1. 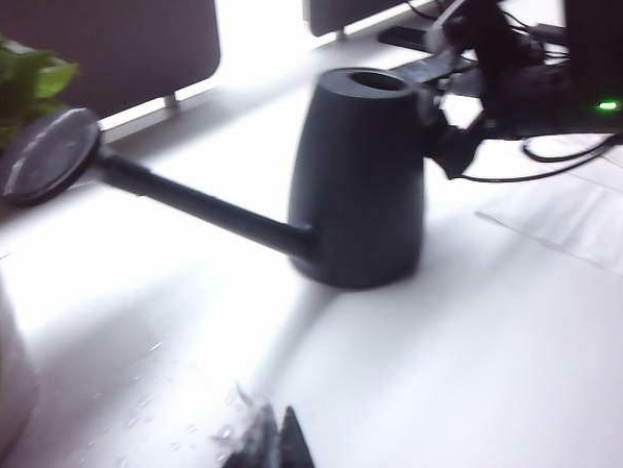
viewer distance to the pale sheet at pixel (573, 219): 20.0 inches.
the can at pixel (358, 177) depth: 15.0 inches.
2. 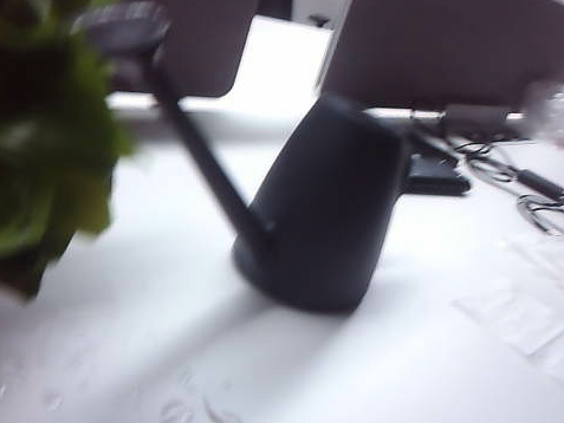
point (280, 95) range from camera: 41.3 inches.
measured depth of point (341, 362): 17.0 inches.
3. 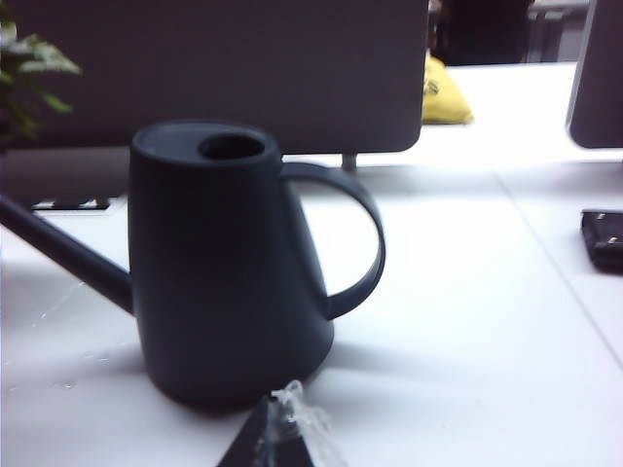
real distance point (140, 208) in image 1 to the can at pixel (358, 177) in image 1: 11.1 inches.
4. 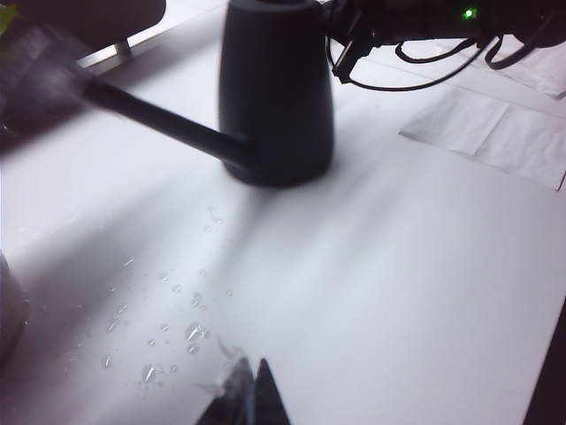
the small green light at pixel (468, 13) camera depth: 13.6 inches.
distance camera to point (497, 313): 13.3 inches.
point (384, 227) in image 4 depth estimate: 15.9 inches.
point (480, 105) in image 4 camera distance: 21.4 inches.
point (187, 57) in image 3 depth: 23.6 inches.
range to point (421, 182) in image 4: 17.6 inches.
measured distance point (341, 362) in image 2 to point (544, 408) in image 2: 7.6 inches.
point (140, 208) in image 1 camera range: 21.3 inches.
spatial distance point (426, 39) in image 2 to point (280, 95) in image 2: 12.5 inches.
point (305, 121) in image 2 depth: 17.8 inches.
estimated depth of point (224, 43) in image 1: 33.2 inches.
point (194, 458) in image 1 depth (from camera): 12.8 inches.
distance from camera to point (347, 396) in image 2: 15.7 inches.
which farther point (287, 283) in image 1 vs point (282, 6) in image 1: Point (282, 6) in image 1.
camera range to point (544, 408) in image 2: 18.2 inches.
